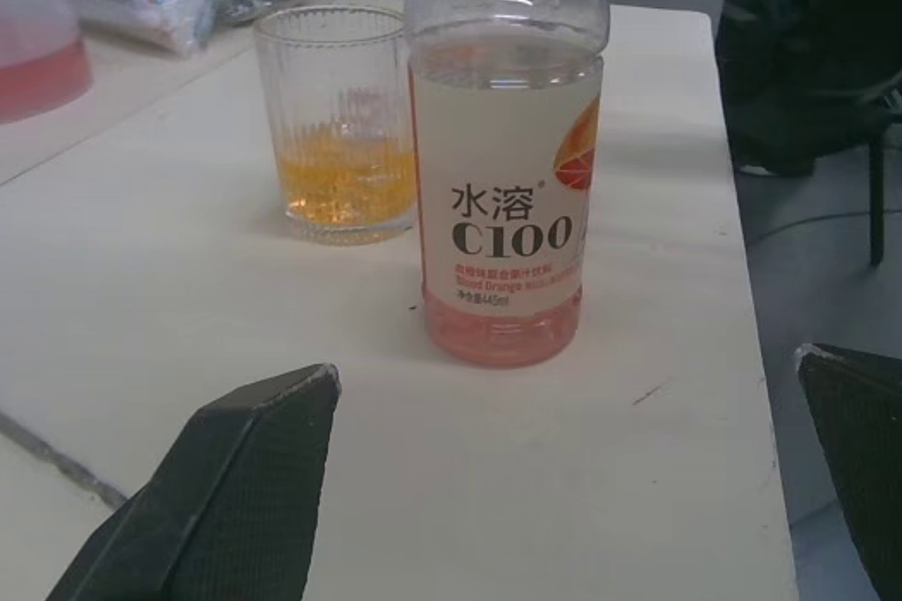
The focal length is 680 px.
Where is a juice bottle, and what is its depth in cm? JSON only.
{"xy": [509, 7], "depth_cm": 18.6}
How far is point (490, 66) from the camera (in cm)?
19.1
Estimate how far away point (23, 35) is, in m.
0.420
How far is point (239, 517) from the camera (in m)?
0.067
